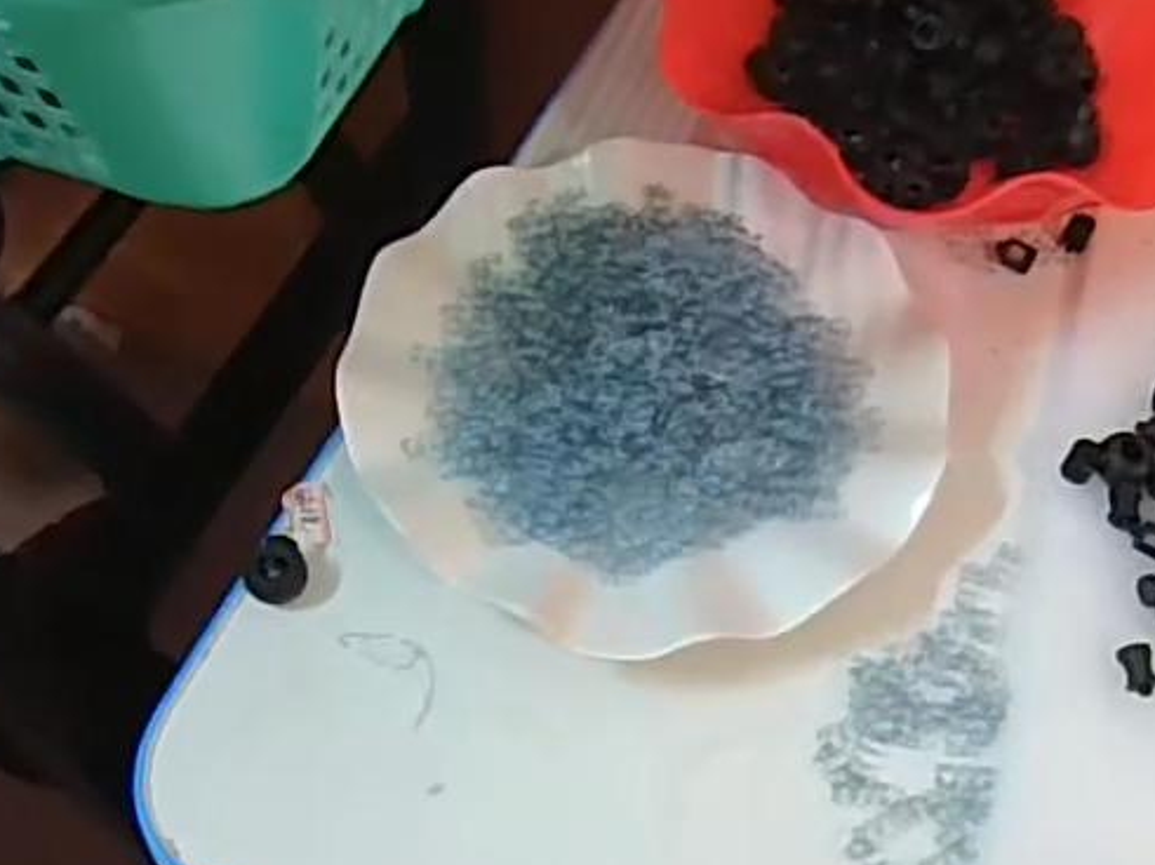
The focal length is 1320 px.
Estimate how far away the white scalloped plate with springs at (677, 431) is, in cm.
41.2
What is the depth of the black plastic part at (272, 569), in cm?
38.1
